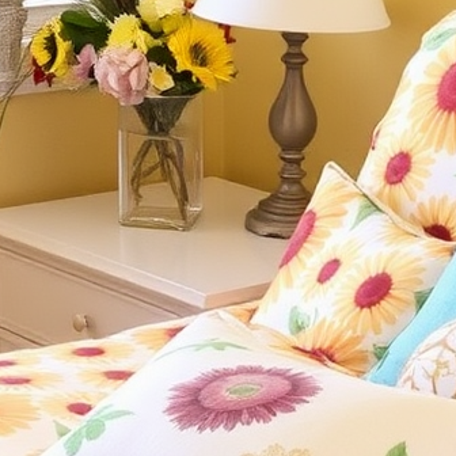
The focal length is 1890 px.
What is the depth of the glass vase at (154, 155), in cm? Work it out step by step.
Endpoints: (162, 96), (162, 230)
True size ≈ 24.4 cm
Size in the image = 230 - 96 = 134 px
Distance from the camera = focal length * true size / size in the image = 1890 * 24.4 / 134 = 344.1 cm
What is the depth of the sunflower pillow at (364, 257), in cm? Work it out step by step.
Endpoints: (345, 171), (253, 326)
True size ≈ 23.5 cm
Size in the image = sqrt((345 - 253)^2 + (326 - 171)^2) = 180 px
Distance from the camera = focal length * true size / size in the image = 1890 * 23.5 / 180 = 246.8 cm
